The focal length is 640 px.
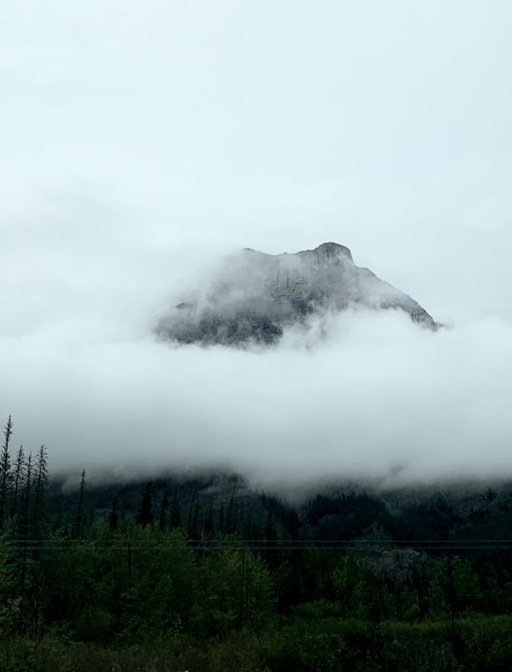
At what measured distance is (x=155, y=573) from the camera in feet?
259

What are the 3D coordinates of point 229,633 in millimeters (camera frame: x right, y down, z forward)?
(-2687, 30628, 65812)

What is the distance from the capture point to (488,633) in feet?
216

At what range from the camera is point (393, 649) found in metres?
60.2

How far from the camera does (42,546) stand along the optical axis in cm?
7981

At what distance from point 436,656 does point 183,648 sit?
23526 mm

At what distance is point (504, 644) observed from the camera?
62.5m

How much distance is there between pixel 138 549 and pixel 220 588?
36.5ft

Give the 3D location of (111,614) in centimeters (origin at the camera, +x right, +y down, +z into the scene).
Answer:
(-1661, 3197, 7338)

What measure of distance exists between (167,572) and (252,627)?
14378mm

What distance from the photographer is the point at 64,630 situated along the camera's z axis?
217ft

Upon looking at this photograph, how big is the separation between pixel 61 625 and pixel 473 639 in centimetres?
4479

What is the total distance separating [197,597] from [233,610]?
4.79 metres

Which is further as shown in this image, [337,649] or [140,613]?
[140,613]

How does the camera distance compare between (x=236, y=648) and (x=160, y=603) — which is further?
(x=160, y=603)

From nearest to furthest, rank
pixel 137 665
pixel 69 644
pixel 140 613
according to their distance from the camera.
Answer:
1. pixel 137 665
2. pixel 69 644
3. pixel 140 613

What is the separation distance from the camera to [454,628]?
68.6 metres

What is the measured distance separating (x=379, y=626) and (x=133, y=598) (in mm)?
28107

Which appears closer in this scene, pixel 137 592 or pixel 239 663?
pixel 239 663

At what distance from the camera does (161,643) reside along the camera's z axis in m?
59.4

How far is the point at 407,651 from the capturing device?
5997 centimetres

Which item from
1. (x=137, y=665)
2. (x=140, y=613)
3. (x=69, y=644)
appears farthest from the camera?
(x=140, y=613)

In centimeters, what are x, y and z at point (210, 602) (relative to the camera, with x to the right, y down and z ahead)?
(-564, 3261, 7831)
